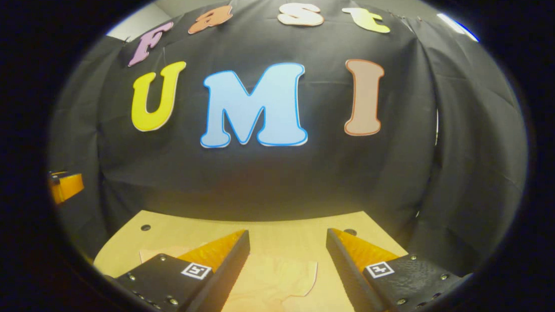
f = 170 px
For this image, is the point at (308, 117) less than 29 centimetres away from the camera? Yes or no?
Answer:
No.
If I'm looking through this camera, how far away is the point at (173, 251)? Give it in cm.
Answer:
36 centimetres.
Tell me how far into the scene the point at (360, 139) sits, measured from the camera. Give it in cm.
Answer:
55 centimetres.
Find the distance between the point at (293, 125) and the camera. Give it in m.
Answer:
0.53 metres.
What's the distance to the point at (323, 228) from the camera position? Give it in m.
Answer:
0.53 metres.
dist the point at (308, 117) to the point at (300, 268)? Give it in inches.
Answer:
21 inches.
